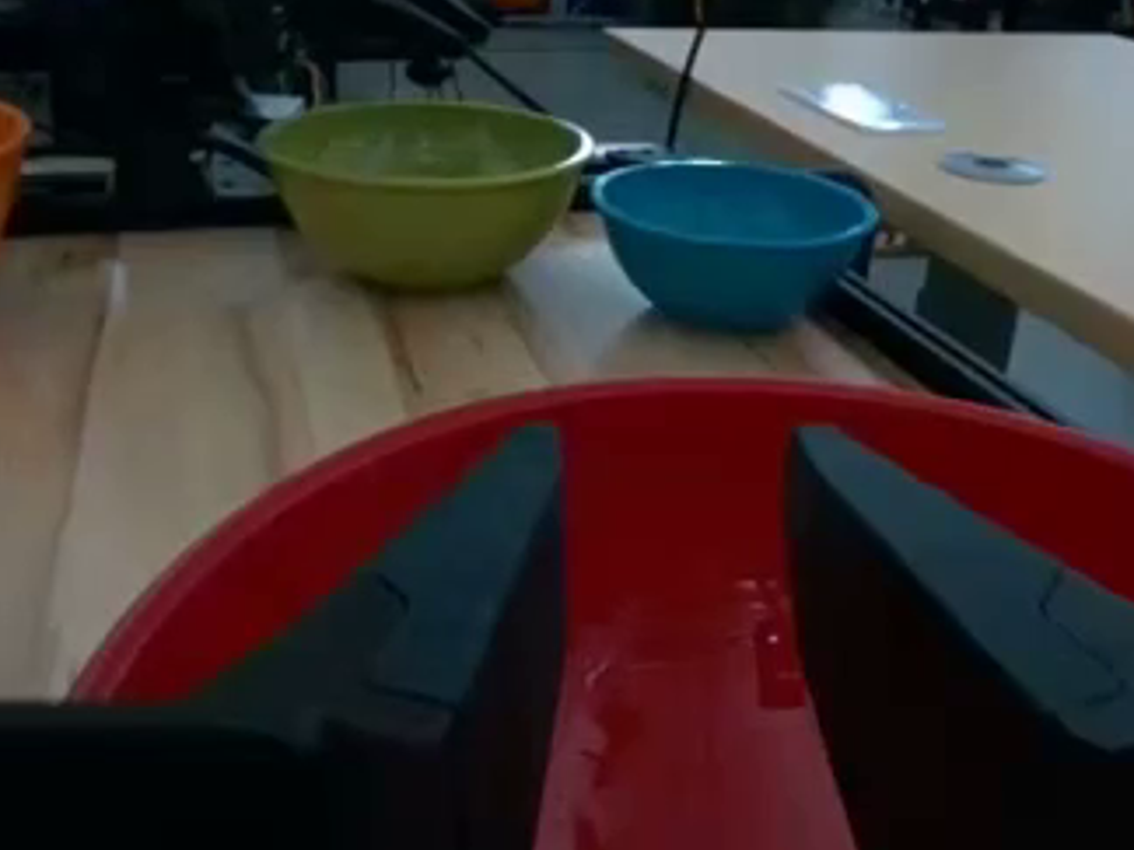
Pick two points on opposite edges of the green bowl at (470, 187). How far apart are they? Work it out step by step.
Physical size ≈ 15.5 cm
Edge pixels: (285, 195), (572, 195)
Apparent size = 572 - 285 = 287 px
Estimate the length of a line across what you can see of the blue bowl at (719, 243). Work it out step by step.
Physical size ≈ 12.5 cm
Edge pixels: (606, 234), (849, 258)
Apparent size = sqrt((849 - 606)^2 + (258 - 234)^2) = 244 px
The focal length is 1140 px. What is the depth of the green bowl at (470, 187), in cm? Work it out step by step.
Depth = focal length * physical size / apparent size = 1140 * 15.5 / 287 = 61.6 cm
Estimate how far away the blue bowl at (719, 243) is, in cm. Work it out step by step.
Depth = focal length * physical size / apparent size = 1140 * 12.5 / 244 = 58.4 cm
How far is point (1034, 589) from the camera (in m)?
0.074
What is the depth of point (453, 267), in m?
0.624
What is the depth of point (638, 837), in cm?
26.2
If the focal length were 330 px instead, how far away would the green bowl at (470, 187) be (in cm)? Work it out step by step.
Depth = focal length * physical size / apparent size = 330 * 15.5 / 287 = 17.8 cm
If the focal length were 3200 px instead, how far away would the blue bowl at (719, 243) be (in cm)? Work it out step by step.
Depth = focal length * physical size / apparent size = 3200 * 12.5 / 244 = 163.9 cm
